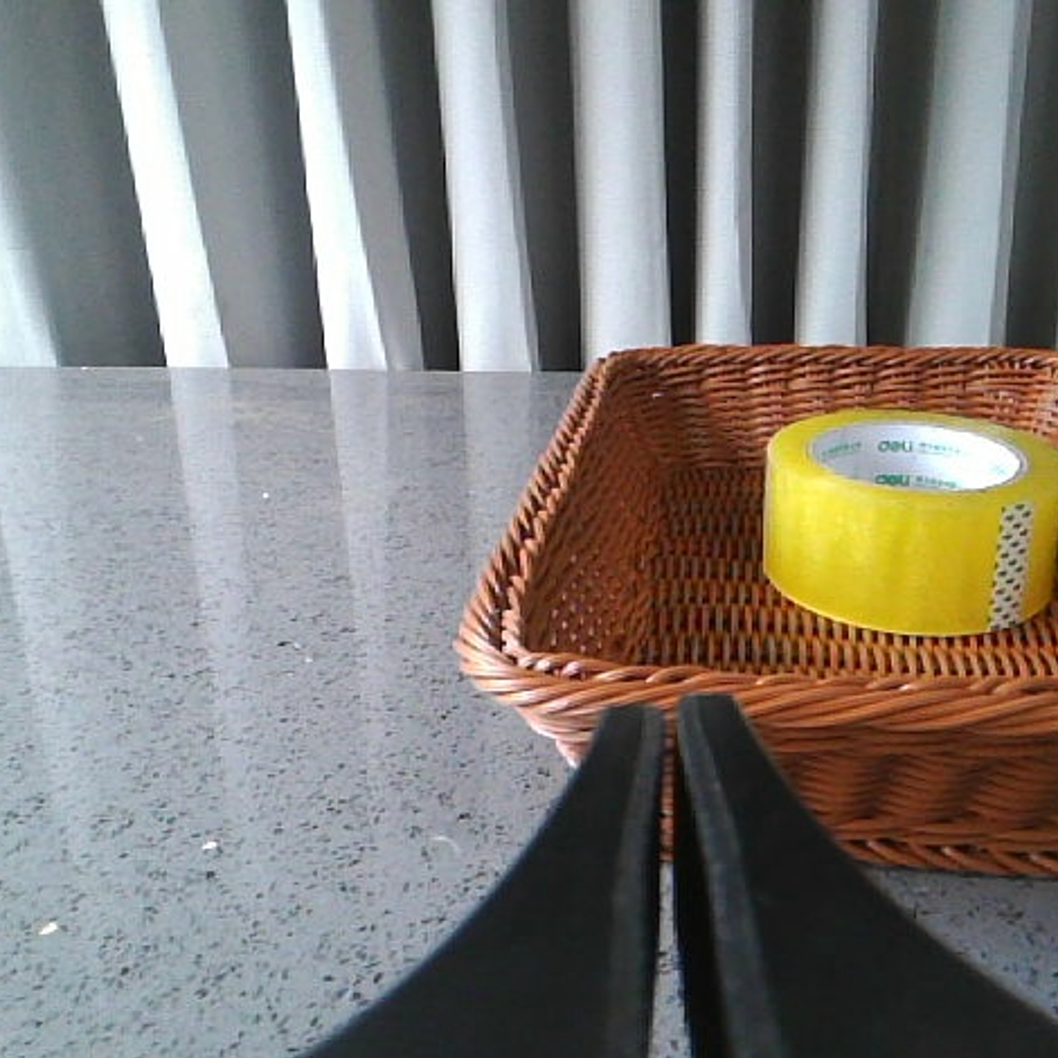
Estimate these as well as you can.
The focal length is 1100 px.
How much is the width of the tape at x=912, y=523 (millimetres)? 104 mm
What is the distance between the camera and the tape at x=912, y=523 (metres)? 0.369 m
